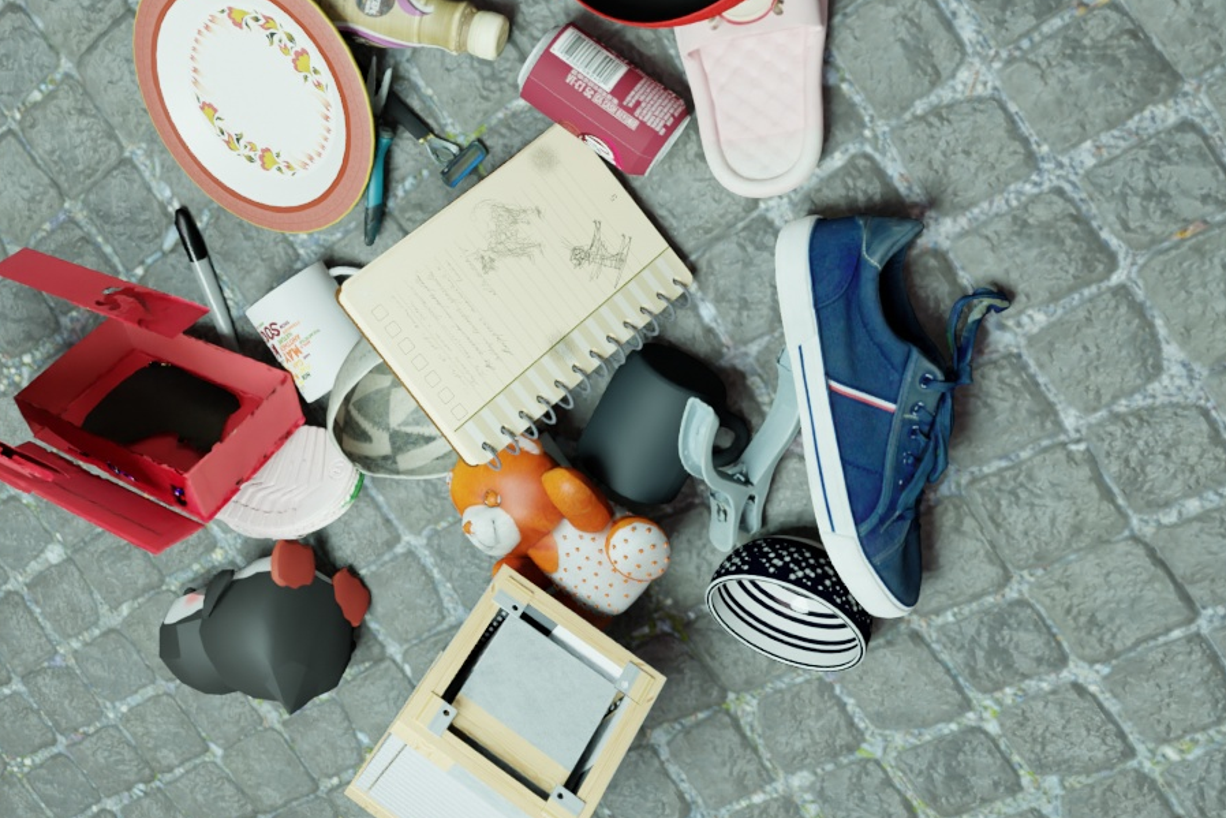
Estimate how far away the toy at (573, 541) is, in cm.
94.2
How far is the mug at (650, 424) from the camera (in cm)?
94.0
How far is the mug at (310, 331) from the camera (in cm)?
101.8
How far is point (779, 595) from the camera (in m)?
0.909
